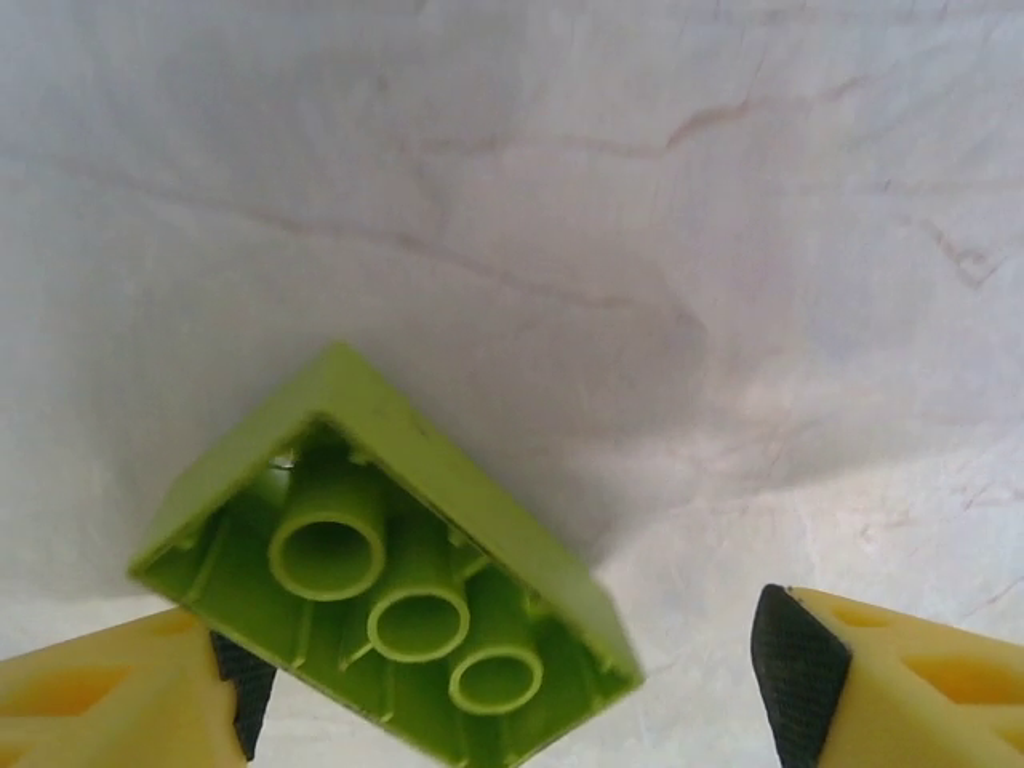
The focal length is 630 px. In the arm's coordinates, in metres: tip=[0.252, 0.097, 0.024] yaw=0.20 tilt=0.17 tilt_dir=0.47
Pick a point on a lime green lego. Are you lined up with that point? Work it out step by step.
Lime green lego: pixel (336, 536)
Spot straight below the gripper: (514, 623)
Offset right in the picture ≈ -0.023 m
Offset up in the picture ≈ 0.018 m
Picture right, in the arm's axes = (cos(yaw), sin(yaw)) = (cos(0.20), sin(0.20)) = (0.980, 0.199)
Picture up, in the arm's axes = (-sin(yaw), cos(yaw)) = (-0.199, 0.980)
Move = offset right * picture right + offset up * picture up = -0.023 * (0.980, 0.199) + 0.018 * (-0.199, 0.980) = (-0.026, 0.013) m
New position = tip + move = (0.252, 0.097) + (-0.026, 0.013) = (0.226, 0.110) m
Distance to move = sqrt((-0.026)^2 + 0.013^2) = 0.029 m
Lined up (within 0.02 m)? 0.029 >= 0.02, so no
